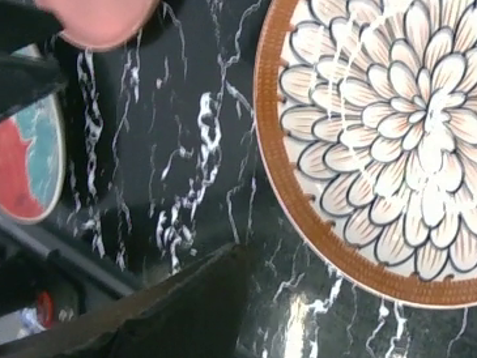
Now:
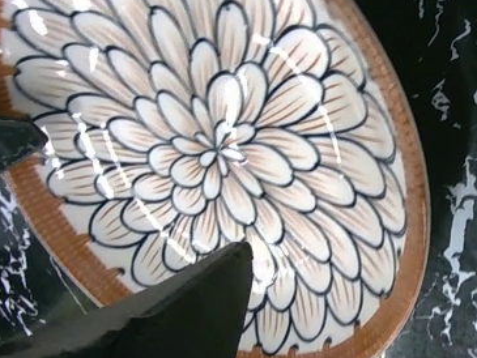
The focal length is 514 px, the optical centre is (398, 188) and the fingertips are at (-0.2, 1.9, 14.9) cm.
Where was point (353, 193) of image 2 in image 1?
out of view
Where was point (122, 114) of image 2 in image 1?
[355, 75]
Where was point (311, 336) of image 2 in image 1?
[467, 268]
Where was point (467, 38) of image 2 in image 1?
out of view
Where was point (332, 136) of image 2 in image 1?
out of view
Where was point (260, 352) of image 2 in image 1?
[417, 278]
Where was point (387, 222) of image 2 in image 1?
out of view
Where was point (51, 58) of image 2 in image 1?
[321, 24]
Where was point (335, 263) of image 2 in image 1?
out of view
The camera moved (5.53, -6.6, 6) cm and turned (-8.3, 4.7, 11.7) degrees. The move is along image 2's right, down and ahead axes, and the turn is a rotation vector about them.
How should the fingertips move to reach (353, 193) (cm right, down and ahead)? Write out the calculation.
In image 1: out of view, so can't triangulate
Depth by eye ≈ 19.2 cm
Right of the camera = (x - centre x) * depth / focal length = (353 - 398) * 19.2 / 514 = -1.7 cm
Down from the camera = (y - centre y) * depth / focal length = (193 - 188) * 19.2 / 514 = 0.2 cm
From the fingertips = (right, down, depth) - fingertips = (-1.7, 0.2, 19.2) - (-0.2, 1.9, 14.9) = (-1.5, -1.7, 4.3) cm
Would closing now pinch that exact spot? no
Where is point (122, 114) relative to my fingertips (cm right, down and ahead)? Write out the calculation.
In image 1: (355, 75)
Lens distortion: small
With the camera's turn undone = (355, 75) rotated by (8.3, -4.7, -11.7) degrees = (278, 9)
Parallax in x = 278 - 122 = 156 px
Pixels from centre = 278 - 398 = -120 px
Depth = (focal length * move right - pixels from centre * move ahead) / parallax = (514 * 5.53 - (-120) * 6) / 156 = (2842.42 - (-720)) / 156 = 3562.42 / 156 = 22.8 cm
Right of the camera ≈ -12.4 cm
Down from the camera ≈ -3.3 cm
From the fingertips = (right, down, depth) - fingertips = (-12.4, -3.3, 22.8) - (-0.2, 1.9, 14.9) = (-12.2, -5.2, 7.9) cm
Would closing now pinch that exact spot? no
